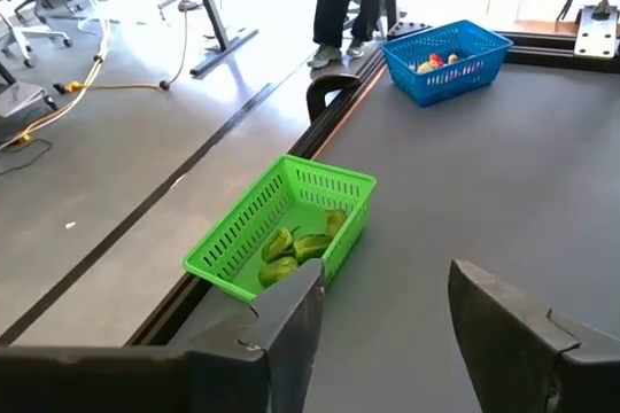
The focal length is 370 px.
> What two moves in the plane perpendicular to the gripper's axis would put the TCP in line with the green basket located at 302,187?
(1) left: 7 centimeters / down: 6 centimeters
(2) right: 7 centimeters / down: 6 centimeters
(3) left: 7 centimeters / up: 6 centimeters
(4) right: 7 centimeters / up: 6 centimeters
1
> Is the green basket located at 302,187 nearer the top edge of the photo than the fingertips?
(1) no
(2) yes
2
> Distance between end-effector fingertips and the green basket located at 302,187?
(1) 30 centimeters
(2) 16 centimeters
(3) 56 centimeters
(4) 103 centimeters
1
